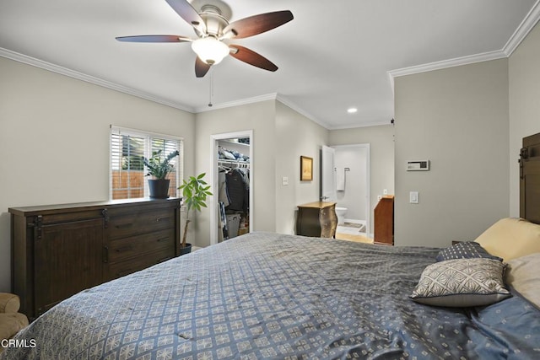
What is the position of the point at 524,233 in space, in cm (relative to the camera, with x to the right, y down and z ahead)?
(143, 30, 139)

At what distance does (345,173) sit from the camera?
296 inches

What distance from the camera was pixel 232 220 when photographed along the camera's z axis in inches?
184

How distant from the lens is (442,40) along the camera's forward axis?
2.21 metres

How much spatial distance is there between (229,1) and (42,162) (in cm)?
253

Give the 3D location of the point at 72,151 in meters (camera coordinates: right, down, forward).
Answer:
(-2.28, -0.33, 2.86)

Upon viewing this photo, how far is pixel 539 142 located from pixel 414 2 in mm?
1359

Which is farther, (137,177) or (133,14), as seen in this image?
(137,177)

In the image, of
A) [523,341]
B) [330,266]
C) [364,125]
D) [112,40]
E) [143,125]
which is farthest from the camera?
[364,125]

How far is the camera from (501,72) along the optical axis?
7.91ft

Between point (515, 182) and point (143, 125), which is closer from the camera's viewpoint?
point (515, 182)

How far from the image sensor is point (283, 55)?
2484 mm

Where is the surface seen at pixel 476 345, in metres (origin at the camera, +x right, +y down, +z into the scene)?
(0.70, 0.56, 0.84)

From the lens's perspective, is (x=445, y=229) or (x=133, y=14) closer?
(x=133, y=14)

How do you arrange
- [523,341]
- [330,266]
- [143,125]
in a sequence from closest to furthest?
[523,341]
[330,266]
[143,125]

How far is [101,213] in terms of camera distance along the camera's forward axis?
2633mm

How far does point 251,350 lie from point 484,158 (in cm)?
286

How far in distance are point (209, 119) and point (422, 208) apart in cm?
342

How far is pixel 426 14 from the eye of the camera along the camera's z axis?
6.08 ft

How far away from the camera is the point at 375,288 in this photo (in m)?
1.28

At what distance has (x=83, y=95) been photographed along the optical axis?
2949 millimetres

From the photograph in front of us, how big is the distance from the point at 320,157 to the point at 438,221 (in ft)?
9.80

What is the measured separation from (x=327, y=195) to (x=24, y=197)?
187 inches
